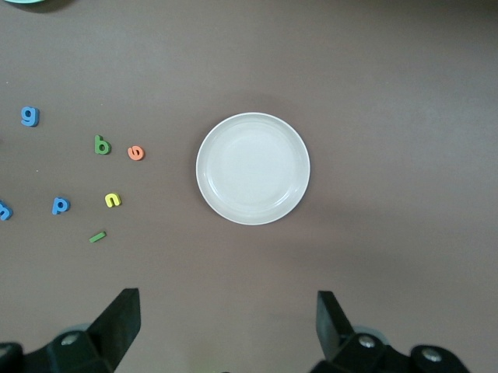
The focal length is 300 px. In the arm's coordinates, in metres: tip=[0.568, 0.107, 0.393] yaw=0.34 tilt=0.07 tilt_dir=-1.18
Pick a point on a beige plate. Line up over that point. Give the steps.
Beige plate: at (253, 168)
Where the gripper would land: (242, 180)
Error right in the picture ~ 0.021 m
Error up in the picture ~ 0.022 m
Picture right, in the arm's axes = (cos(yaw), sin(yaw)) = (cos(0.34), sin(0.34)) = (0.943, 0.333)
Picture up, in the arm's axes = (-sin(yaw), cos(yaw)) = (-0.333, 0.943)
Move = error right * picture right + error up * picture up = 0.021 * (0.943, 0.333) + 0.022 * (-0.333, 0.943) = (0.012, 0.028) m
Goal = tip + move = (0.568, 0.107) + (0.012, 0.028) = (0.580, 0.135) m
Distance to move = sqrt(0.012**2 + 0.028**2) = 0.030 m
Lined up to begin with (within 0.02 m)? 0.030 >= 0.02, so no
